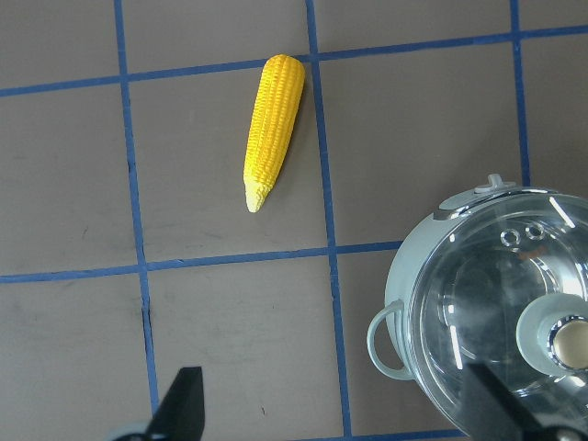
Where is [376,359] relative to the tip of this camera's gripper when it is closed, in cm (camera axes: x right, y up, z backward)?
(6.7, -8.3, -27.0)

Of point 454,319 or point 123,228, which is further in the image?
point 123,228

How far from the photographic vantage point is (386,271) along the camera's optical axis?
20.52 inches

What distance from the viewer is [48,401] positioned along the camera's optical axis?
54.4 centimetres

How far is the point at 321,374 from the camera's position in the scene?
52.7 cm

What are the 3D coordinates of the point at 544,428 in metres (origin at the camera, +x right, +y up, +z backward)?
(0.063, -0.053, -0.108)

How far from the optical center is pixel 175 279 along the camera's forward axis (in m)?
0.534

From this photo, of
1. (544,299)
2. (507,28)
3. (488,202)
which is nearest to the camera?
(544,299)

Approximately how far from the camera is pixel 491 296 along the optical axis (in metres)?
0.401

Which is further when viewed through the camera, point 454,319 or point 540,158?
point 540,158

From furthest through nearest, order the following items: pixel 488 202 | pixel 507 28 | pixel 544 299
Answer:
1. pixel 507 28
2. pixel 488 202
3. pixel 544 299

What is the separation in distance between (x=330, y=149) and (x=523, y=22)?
27.6cm

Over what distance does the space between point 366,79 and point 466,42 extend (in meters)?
0.127

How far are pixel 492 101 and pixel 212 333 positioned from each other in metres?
0.445

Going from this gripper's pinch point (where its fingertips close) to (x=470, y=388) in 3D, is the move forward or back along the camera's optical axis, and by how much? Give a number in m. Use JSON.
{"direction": "back", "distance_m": 0.023}

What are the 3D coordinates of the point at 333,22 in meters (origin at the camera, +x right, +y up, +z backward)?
(0.043, 0.241, -0.519)

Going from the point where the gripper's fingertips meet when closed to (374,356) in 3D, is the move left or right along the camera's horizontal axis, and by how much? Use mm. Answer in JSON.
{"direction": "right", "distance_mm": 65}

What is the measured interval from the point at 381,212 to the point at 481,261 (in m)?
0.146

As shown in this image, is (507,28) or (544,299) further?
(507,28)

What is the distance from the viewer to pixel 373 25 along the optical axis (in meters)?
0.517

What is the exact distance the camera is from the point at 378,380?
0.523 m

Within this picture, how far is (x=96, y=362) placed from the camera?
54.0 centimetres

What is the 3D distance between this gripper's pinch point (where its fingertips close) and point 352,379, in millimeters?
394

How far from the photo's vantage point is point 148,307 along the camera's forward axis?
536 millimetres

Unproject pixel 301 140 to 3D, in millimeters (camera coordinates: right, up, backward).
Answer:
(5, 99, -525)

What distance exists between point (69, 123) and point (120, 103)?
71mm

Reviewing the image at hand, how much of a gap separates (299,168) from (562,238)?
291mm
